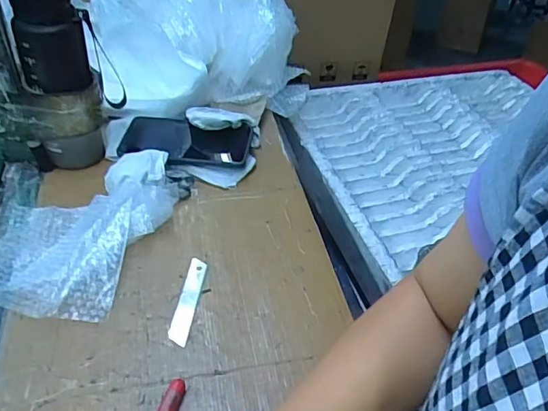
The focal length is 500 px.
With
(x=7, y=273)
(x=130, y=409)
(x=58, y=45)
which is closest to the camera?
(x=130, y=409)

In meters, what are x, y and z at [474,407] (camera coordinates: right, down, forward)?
(0.087, 0.088, 0.212)

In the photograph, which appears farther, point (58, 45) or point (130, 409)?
point (58, 45)

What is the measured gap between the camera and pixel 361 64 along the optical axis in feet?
3.45

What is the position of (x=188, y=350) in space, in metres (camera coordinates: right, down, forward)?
(-0.075, 0.129, 0.451)

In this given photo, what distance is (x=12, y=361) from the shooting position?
1.427ft

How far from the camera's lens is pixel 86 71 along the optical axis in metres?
0.59

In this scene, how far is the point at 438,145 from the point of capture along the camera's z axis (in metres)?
0.91

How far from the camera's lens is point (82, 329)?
1.508 ft

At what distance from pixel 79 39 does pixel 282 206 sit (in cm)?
29.4

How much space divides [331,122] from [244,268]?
0.50m

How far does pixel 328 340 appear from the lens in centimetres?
46.3

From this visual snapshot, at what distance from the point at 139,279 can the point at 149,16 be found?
39.5 cm

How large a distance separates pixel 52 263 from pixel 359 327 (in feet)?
1.00

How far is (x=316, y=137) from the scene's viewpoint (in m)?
0.91

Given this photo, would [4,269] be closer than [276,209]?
Yes

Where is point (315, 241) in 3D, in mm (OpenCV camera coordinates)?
(47, 41, 565)

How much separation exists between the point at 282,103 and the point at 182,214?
11.67 inches

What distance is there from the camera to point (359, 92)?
98.5cm

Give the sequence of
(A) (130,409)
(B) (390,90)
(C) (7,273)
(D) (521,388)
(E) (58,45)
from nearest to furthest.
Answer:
(D) (521,388) → (A) (130,409) → (C) (7,273) → (E) (58,45) → (B) (390,90)

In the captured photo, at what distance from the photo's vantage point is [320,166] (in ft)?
2.62

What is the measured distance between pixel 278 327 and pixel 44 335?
0.20m
